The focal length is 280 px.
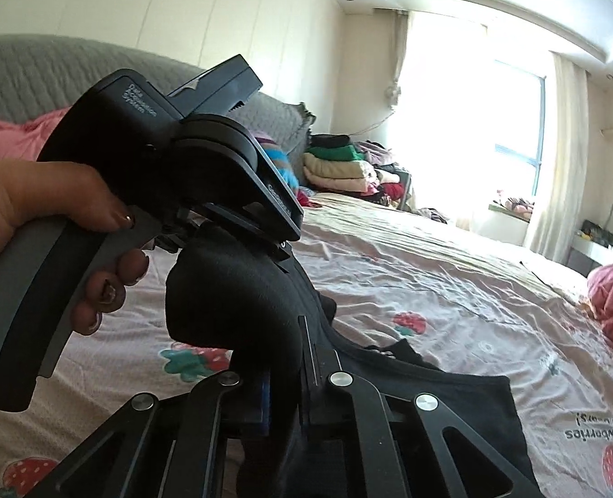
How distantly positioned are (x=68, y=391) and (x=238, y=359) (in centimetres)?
20.7

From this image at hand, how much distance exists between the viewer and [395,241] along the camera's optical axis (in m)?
0.92

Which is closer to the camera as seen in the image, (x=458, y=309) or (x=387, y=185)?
(x=458, y=309)

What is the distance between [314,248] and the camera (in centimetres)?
64.0

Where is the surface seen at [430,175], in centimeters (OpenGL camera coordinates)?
(125.9, 74.3, -255.4)

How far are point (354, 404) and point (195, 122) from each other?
107 mm

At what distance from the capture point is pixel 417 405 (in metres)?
0.06

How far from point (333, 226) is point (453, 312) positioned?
1.830ft

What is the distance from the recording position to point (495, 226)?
7.666 feet

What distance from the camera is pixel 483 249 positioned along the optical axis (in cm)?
114.0

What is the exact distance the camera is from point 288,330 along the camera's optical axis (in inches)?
3.57

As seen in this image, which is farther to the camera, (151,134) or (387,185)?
(387,185)

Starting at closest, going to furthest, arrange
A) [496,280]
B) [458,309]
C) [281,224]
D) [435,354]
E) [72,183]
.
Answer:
1. [72,183]
2. [281,224]
3. [435,354]
4. [458,309]
5. [496,280]

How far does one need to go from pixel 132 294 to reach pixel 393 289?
454mm

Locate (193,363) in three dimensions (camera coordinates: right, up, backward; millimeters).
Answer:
(-113, -117, -249)

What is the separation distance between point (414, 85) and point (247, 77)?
2.97 meters

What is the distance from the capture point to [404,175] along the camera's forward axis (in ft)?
8.11

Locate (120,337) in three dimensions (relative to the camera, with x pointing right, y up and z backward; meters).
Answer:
(-0.204, -0.098, -0.246)

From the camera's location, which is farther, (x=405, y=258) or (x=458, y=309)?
(x=405, y=258)

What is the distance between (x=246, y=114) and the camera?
1.30m

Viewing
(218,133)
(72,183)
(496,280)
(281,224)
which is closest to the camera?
(72,183)

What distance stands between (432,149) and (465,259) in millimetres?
2054

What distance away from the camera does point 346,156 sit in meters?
1.88
